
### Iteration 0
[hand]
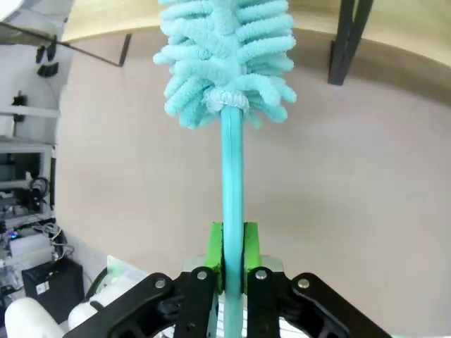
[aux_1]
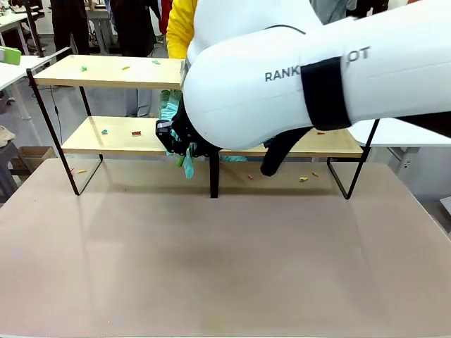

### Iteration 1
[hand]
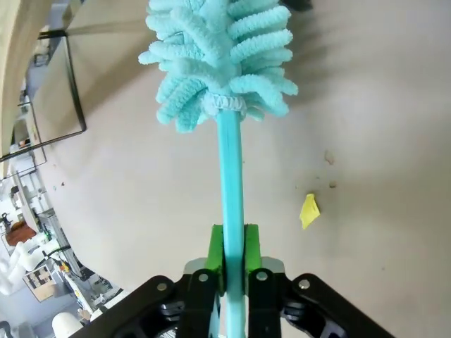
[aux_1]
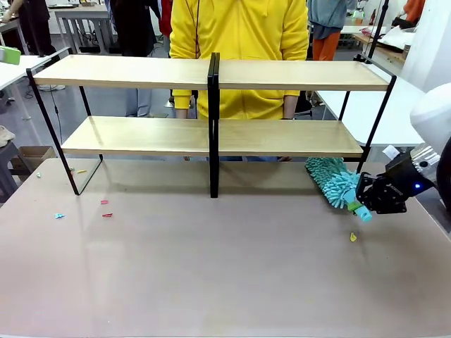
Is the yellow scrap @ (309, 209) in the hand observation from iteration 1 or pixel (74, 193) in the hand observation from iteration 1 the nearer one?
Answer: The yellow scrap @ (309, 209) in the hand observation from iteration 1
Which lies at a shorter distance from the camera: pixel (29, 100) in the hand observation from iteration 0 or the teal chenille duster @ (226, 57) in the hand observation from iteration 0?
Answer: The teal chenille duster @ (226, 57) in the hand observation from iteration 0
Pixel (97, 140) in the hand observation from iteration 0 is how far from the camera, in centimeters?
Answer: Roughly 48.8 centimetres
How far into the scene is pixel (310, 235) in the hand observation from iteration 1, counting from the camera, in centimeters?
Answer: Roughly 20.9 centimetres
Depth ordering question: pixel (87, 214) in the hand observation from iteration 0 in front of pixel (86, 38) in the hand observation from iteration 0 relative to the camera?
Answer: Nope
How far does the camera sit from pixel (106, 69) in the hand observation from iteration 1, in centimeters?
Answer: Roughly 30.5 centimetres
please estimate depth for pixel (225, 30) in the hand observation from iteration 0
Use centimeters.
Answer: Roughly 10.1 centimetres
